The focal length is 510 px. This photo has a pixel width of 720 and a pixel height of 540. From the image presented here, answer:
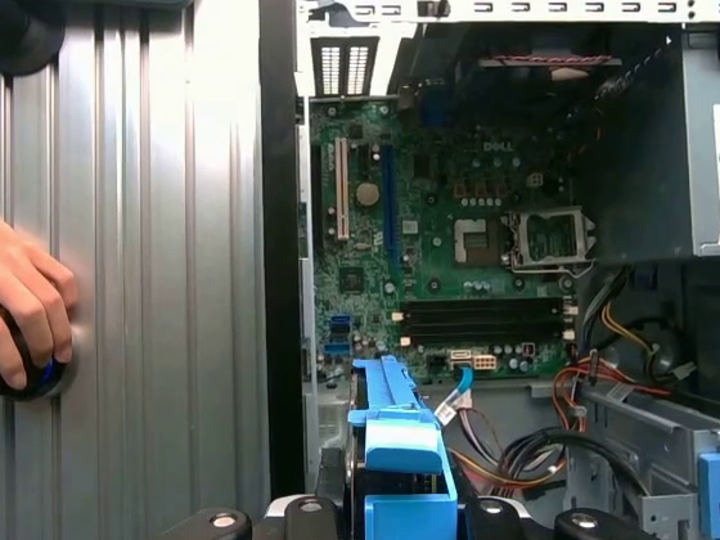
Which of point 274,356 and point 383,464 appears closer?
point 383,464

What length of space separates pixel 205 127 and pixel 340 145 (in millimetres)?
126

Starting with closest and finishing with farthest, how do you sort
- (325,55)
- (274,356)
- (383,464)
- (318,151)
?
(383,464) → (274,356) → (325,55) → (318,151)

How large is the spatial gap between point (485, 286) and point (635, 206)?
13.1 cm

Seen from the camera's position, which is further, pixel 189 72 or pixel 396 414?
pixel 189 72

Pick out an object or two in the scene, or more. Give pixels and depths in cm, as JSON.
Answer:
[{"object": "motherboard", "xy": [463, 253], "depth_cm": 44.1}]

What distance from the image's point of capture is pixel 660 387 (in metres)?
0.409

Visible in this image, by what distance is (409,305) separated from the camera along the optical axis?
43.5cm

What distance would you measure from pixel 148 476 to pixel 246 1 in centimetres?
43.3

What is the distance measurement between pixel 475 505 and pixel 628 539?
0.030 metres

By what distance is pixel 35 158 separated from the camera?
0.449m

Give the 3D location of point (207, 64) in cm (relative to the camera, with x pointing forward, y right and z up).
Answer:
(45.8, -13.7, 18.5)

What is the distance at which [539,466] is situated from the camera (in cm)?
40.1

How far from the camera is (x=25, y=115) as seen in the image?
17.72 inches

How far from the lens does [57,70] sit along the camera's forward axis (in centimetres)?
45.3

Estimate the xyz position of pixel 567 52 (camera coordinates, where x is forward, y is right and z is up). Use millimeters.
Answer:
(308, 126, 133)

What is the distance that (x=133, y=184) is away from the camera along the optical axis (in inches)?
17.76

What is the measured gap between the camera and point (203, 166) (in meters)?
0.454
